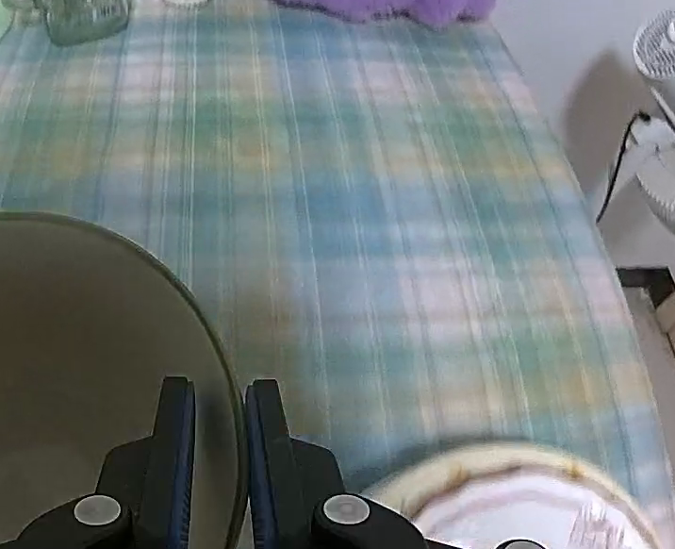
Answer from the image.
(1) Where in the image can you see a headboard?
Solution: Can't see any headboard
